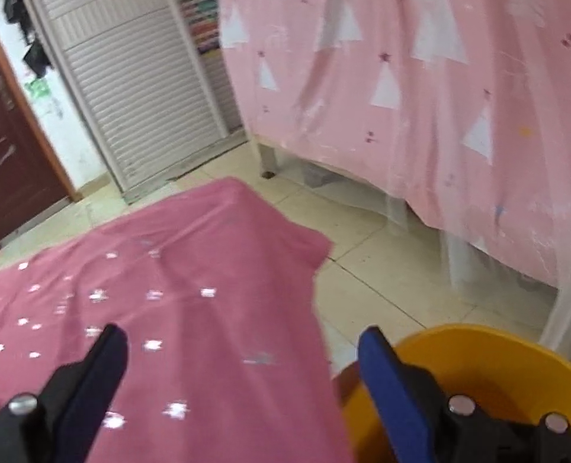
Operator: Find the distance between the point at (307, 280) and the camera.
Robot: 0.317 metres
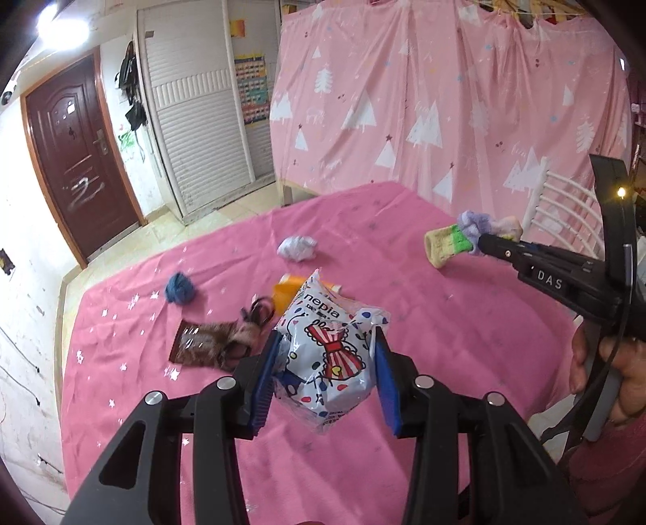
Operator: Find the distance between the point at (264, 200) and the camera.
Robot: 2.058 metres
